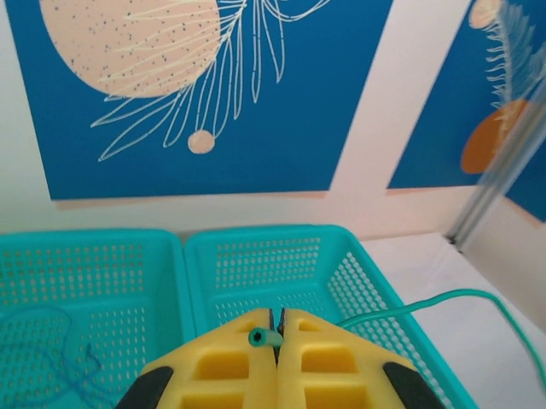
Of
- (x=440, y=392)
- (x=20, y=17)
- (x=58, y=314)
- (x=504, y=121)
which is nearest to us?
(x=20, y=17)

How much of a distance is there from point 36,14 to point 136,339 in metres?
0.38

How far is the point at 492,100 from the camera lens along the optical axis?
58.6cm

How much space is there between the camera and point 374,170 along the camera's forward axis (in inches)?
23.31

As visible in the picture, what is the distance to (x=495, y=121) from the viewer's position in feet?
2.04

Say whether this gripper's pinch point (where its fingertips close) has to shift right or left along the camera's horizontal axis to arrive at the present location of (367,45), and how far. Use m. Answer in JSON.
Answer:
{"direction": "right", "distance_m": 0.124}

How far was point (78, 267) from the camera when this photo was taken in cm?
43.1

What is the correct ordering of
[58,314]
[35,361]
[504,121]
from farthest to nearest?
[504,121], [58,314], [35,361]

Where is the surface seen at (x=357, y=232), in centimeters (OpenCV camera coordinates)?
(17.1, 5.7, 67.9)

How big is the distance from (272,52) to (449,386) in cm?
42.9

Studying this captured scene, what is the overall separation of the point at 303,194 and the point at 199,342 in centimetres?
50.4

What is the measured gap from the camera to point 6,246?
39.1 cm

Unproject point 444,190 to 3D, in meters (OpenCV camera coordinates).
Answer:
(0.358, -0.028, 0.696)

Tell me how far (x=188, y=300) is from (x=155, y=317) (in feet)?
0.37

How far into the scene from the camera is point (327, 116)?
1.614ft

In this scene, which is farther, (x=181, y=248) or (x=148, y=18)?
(x=181, y=248)

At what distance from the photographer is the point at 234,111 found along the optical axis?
0.44 meters

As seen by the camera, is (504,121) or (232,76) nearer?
(232,76)

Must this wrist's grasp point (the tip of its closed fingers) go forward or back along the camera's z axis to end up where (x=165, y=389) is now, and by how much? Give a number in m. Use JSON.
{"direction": "back", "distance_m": 0.037}

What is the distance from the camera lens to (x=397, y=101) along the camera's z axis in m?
0.52

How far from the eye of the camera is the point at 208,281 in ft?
1.60

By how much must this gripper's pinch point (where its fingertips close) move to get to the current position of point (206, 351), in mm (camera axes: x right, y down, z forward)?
(-16, -4, -23)

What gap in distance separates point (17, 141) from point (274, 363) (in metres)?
0.44

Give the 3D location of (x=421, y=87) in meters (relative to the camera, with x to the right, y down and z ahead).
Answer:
(0.230, -0.181, 0.517)

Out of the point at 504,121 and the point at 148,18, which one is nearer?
the point at 148,18

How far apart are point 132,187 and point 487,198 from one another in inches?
27.93

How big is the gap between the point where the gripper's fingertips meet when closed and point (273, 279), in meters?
0.45
